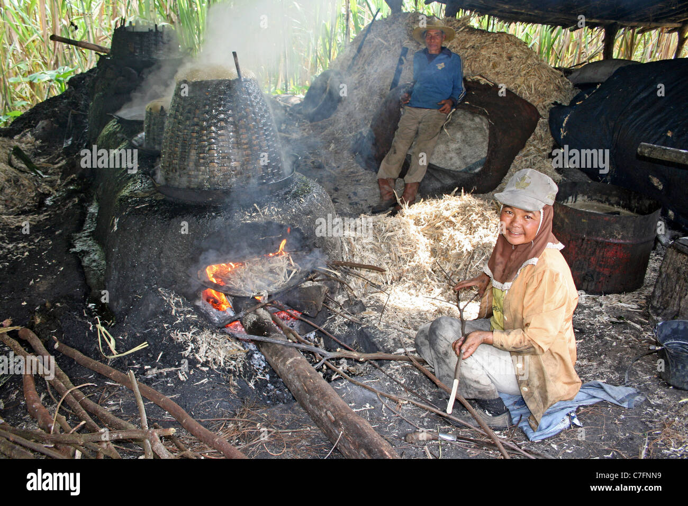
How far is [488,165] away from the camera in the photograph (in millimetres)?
7590

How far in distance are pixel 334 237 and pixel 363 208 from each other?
2752 mm

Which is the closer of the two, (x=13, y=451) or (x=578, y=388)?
(x=13, y=451)

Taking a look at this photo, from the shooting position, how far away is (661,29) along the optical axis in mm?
9641

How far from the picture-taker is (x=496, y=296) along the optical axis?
11.2ft

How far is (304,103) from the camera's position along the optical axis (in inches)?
442

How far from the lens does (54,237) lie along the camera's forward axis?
20.5 feet

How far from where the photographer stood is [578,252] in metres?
5.35

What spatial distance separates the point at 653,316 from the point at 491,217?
6.97 ft

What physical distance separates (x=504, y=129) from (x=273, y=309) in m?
5.27

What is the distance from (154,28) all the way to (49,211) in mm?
3753

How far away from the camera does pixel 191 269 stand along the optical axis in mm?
4094

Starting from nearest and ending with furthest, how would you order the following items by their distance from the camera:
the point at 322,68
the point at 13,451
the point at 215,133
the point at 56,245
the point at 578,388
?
the point at 13,451 → the point at 578,388 → the point at 215,133 → the point at 56,245 → the point at 322,68

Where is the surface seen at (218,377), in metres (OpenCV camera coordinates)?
(-1.09, 1.08, 3.95)

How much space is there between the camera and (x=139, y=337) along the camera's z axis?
4.07 metres

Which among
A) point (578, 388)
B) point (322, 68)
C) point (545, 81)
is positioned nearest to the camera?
point (578, 388)

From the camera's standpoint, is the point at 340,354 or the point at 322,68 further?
the point at 322,68

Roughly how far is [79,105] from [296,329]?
8.33 metres

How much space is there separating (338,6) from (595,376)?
11429 mm

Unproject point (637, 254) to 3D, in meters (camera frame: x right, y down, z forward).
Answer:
(3.36, 0.02, 5.19)

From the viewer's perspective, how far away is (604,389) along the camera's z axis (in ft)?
12.0

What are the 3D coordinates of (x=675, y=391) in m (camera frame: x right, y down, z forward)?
(2.77, 1.16, 3.79)
